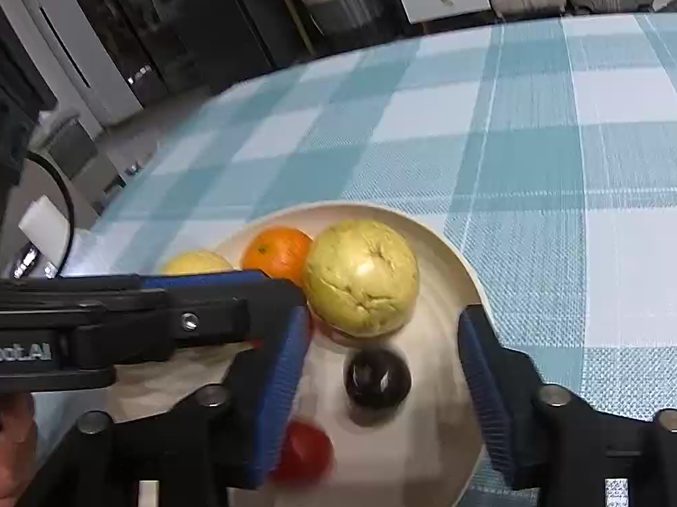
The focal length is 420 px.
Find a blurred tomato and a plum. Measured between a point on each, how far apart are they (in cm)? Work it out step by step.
Blurred tomato: at (304, 451), depth ≈ 12.7 cm
Plum: at (377, 380), depth ≈ 14.3 cm
Gap in the image plane ≈ 3.4 cm
Depth gap = 14.3 - 12.7 = 1.6 cm
Distance = √(gap in the image plane² + depth gap²) = √(3.4² + 1.6²) = 3.8 cm
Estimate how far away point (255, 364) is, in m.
0.09
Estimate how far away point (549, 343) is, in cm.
15.2
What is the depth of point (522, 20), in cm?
140.8
